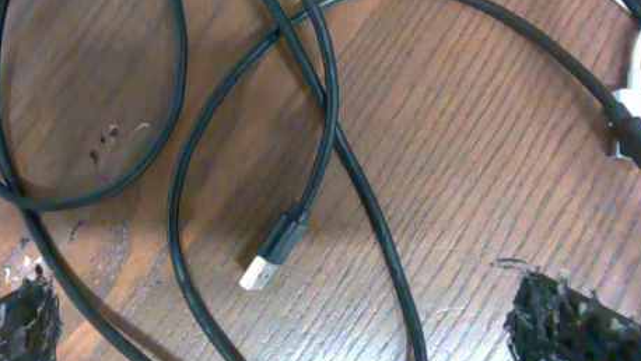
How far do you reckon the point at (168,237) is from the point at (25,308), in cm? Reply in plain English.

Estimated: 8.5 cm.

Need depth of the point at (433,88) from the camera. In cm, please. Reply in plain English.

Close to 18.0 cm.

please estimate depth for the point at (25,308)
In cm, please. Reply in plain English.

Estimated at 8.3 cm.

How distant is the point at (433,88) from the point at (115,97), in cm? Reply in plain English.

Close to 12.5 cm.

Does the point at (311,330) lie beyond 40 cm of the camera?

No.

